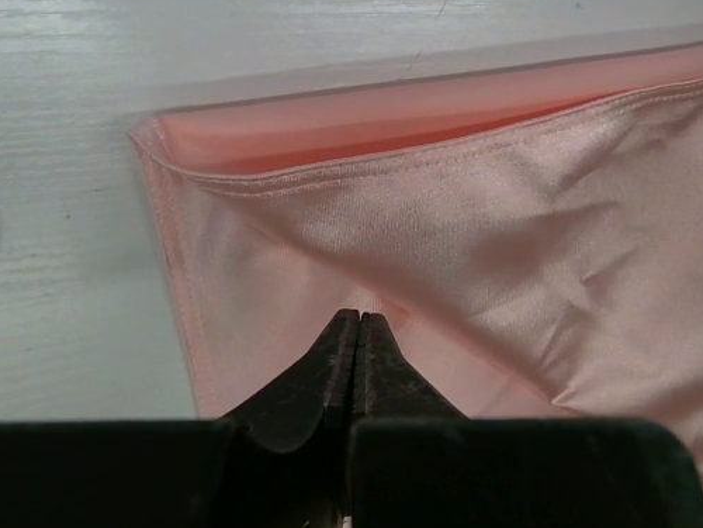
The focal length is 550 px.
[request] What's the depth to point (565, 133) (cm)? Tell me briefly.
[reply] Point (565, 133) lies at roughly 19.0 centimeters from the camera.
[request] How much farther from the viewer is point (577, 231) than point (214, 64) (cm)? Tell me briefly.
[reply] With point (214, 64) set to zero depth, point (577, 231) sits at 5.6 centimeters.
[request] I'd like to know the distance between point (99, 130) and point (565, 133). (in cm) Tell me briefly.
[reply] distance from point (99, 130) to point (565, 133) is roughly 15.0 centimeters
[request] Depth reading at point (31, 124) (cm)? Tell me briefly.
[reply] The camera is separated from point (31, 124) by 15.1 centimeters.
